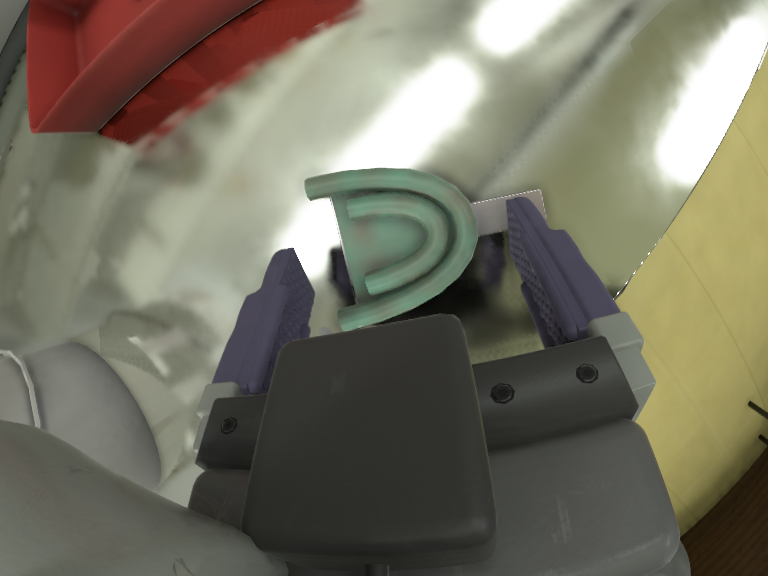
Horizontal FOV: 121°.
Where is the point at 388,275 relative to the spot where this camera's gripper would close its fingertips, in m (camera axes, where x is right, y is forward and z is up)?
(-0.006, 0.018, -0.011)

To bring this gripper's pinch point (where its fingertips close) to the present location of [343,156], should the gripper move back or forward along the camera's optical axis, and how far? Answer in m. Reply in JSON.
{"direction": "forward", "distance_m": 0.026}

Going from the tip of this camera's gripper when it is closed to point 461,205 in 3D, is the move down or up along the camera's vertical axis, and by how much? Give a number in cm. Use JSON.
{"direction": "up", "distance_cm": 2.1}

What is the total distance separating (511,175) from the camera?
0.17 meters

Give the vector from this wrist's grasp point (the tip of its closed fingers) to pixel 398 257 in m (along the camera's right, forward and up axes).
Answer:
(-0.001, 0.023, -0.002)

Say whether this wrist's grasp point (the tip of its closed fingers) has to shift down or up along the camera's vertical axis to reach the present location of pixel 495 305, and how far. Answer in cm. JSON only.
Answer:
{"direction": "down", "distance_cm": 2.6}

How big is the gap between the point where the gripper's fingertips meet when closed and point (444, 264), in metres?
0.03

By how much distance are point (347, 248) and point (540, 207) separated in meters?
0.10

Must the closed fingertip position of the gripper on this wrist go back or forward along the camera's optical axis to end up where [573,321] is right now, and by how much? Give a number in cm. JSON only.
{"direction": "back", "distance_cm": 7.1}

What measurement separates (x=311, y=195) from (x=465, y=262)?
3.23 inches

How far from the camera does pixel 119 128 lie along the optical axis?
19.7cm

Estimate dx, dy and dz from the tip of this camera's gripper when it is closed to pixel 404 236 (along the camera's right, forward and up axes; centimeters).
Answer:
(0.2, 2.1, 0.8)

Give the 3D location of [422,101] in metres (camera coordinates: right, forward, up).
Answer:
(0.020, 0.173, 0.098)

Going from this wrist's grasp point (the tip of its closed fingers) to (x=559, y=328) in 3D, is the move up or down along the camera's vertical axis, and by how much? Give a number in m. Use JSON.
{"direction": "down", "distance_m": 0.029}

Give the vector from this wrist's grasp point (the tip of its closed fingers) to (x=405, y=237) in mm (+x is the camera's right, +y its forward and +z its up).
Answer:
(2, 21, 8)

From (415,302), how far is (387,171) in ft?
0.21

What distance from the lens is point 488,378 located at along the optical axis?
69 mm

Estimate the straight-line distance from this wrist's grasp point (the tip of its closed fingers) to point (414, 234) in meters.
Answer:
0.02

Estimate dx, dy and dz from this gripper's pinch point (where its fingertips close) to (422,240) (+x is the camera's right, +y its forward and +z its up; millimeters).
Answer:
(10, 20, 6)

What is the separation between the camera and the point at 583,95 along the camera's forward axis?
16.0cm
